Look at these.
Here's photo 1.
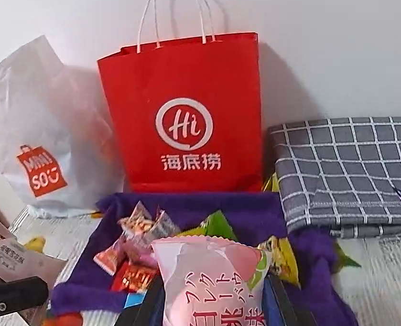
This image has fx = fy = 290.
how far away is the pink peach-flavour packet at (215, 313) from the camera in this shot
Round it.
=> It's 9 cm away.
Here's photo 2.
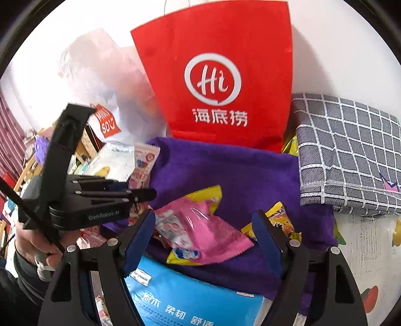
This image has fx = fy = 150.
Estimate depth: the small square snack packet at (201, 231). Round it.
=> Estimated at 15 cm.
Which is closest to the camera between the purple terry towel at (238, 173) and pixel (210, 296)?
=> Pixel (210, 296) sits closer.
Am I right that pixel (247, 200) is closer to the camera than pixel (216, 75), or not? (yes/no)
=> No
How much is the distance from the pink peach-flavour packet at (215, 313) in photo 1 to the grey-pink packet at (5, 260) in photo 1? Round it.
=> About 15 cm.
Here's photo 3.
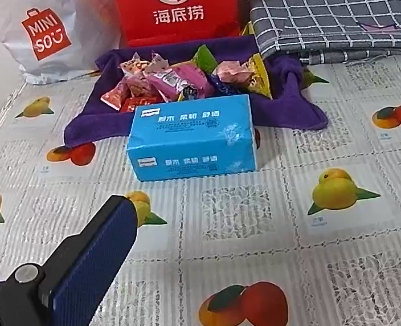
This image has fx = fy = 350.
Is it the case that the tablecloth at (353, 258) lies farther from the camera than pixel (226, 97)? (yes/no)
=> No
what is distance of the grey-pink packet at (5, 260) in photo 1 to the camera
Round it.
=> About 15 cm from the camera.
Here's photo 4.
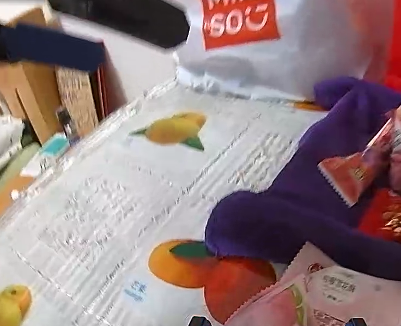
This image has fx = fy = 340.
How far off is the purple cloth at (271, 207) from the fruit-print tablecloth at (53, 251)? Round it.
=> I get 17 cm.
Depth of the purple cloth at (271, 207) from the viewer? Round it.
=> The purple cloth at (271, 207) sits about 19 cm away.
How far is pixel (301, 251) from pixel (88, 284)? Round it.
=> 14 cm or so.
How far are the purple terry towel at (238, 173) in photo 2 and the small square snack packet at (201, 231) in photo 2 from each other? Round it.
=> ~14 cm
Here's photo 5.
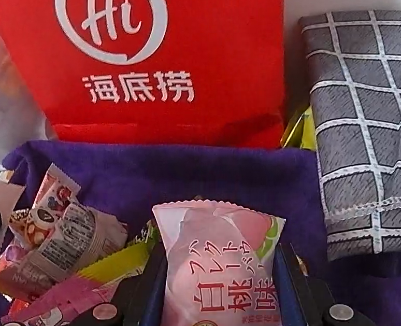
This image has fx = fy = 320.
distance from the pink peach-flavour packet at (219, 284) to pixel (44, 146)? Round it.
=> They're about 26 cm apart.
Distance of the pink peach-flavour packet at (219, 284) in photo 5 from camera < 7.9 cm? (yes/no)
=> No
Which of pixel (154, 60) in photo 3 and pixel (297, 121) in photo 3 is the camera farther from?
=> The farther one is pixel (154, 60) in photo 3.
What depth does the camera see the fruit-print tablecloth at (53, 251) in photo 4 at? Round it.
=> It's 24 cm away.
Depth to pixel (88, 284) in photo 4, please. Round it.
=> It's 21 cm away.
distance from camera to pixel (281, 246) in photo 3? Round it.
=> Maybe 35 cm.
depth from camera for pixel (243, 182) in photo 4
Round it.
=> It's about 27 cm away.
